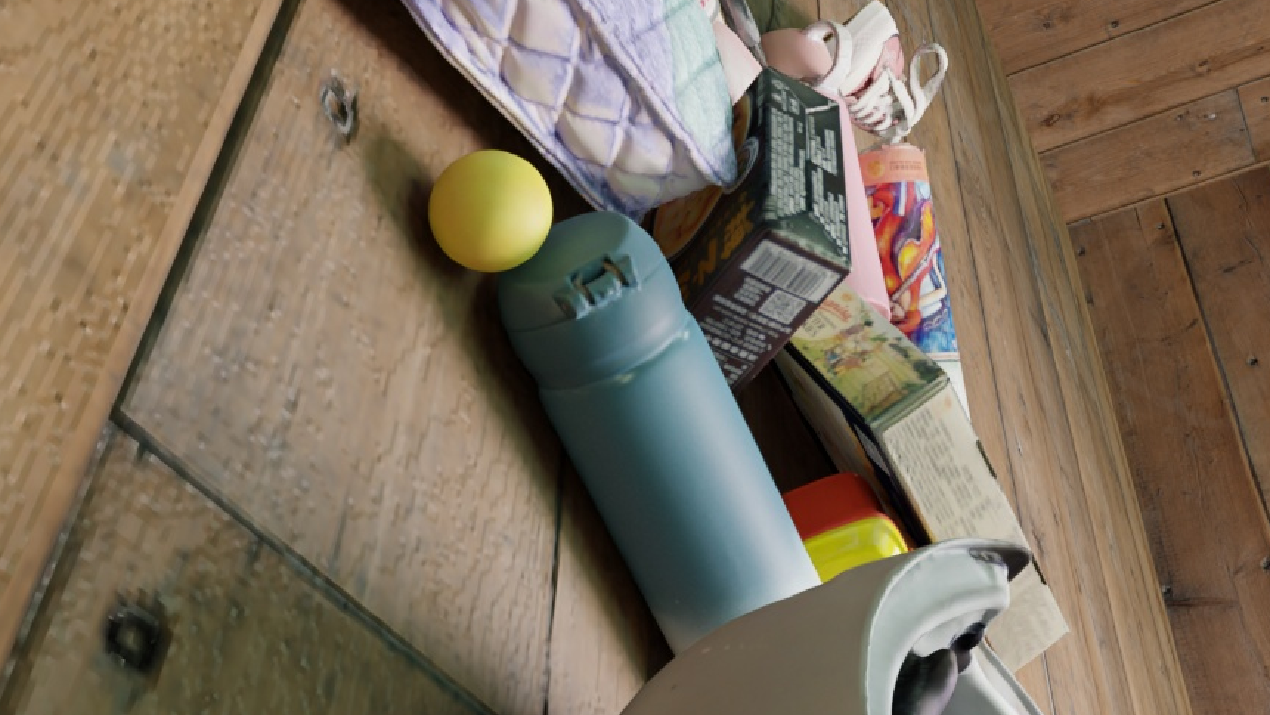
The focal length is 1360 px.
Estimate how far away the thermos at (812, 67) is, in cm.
81.2
